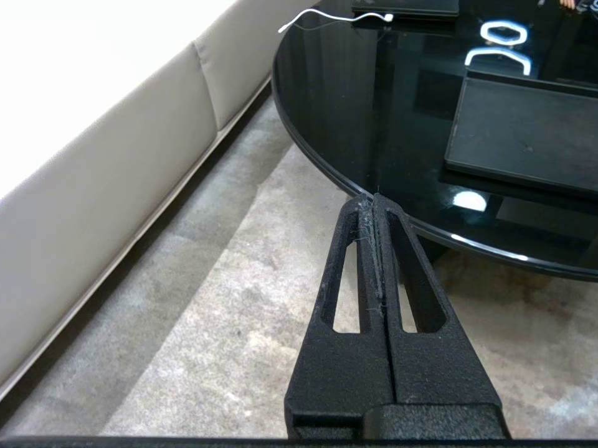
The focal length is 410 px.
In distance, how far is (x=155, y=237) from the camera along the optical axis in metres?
1.108

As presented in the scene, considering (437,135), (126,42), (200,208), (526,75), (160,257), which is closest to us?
(437,135)

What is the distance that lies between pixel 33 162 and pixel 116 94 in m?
0.206

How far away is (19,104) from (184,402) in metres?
0.624

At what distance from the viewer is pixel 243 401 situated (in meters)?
0.795

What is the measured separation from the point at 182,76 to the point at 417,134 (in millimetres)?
591

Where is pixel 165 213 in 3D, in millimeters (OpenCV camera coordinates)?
(-366, -28, 1166)

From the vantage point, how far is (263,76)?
1.319 metres

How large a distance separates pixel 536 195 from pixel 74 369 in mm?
919

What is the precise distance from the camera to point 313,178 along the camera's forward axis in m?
1.200

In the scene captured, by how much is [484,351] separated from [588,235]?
0.443 metres

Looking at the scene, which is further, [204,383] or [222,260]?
[222,260]

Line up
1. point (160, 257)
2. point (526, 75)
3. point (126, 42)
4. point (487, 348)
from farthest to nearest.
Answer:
point (160, 257), point (126, 42), point (487, 348), point (526, 75)

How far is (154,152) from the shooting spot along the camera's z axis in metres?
0.913

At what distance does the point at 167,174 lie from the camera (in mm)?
979

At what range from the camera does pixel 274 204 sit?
1.147 m

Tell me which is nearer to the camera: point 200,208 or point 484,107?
point 484,107

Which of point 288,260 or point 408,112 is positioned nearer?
point 408,112

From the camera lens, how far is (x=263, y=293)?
96.0 cm

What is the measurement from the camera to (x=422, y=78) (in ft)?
2.302

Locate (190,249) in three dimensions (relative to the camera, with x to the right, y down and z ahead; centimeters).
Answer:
(-27.3, 6.7, 107.0)

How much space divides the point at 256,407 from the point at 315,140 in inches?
20.44

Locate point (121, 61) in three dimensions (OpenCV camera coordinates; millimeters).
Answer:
(-359, -333, 870)
